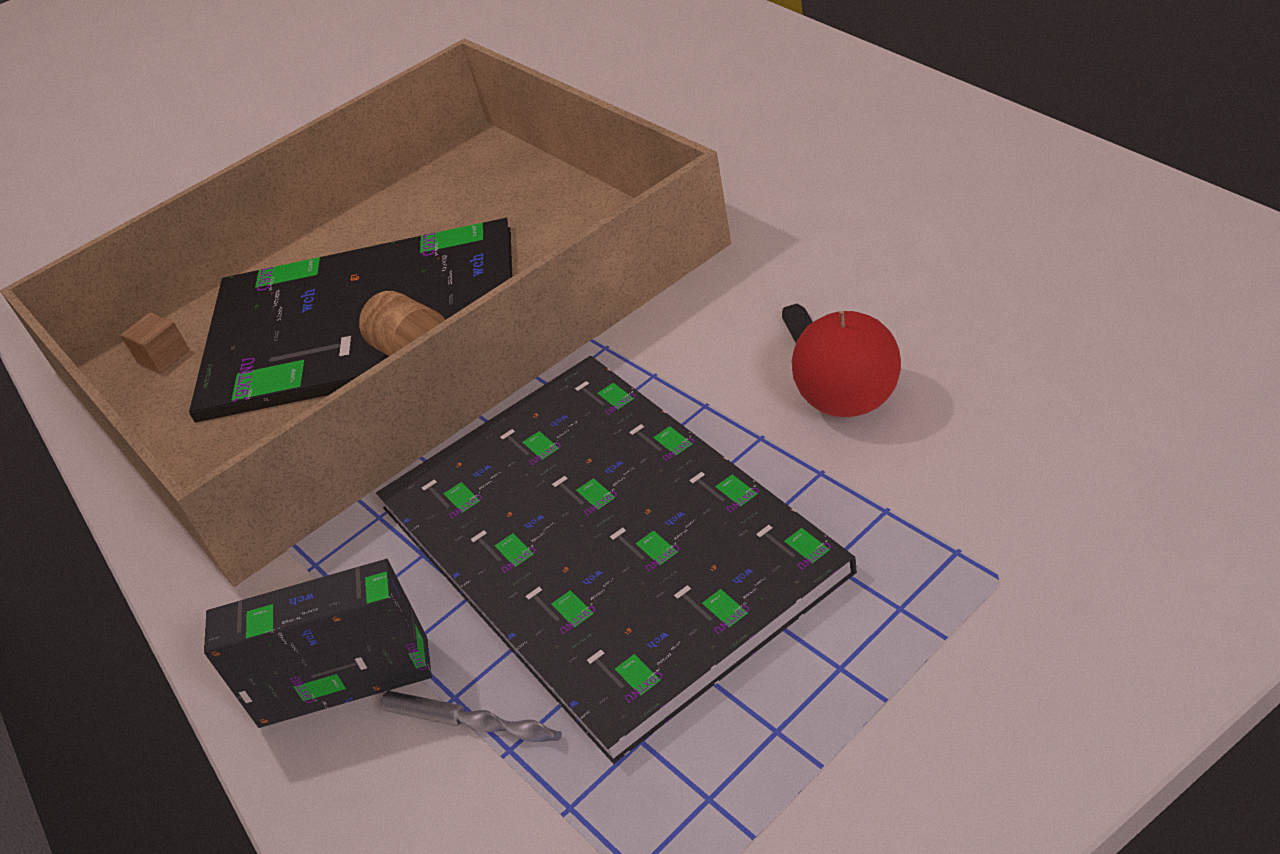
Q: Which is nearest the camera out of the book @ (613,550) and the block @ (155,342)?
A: book
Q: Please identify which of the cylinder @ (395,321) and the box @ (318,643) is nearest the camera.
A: box
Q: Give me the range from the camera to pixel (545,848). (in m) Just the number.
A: 0.560
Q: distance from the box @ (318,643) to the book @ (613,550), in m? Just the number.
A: 0.159
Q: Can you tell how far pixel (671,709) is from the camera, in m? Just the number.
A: 0.595
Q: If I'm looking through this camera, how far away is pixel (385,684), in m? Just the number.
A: 0.633
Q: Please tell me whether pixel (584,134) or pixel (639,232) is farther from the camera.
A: pixel (584,134)
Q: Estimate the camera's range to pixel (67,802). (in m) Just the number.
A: 1.435
